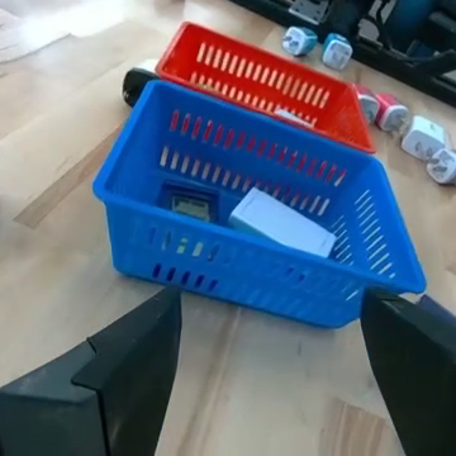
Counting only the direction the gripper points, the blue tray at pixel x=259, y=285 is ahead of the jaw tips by 7.6 centimeters.
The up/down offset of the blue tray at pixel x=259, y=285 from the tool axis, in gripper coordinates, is 3.4 centimeters down.
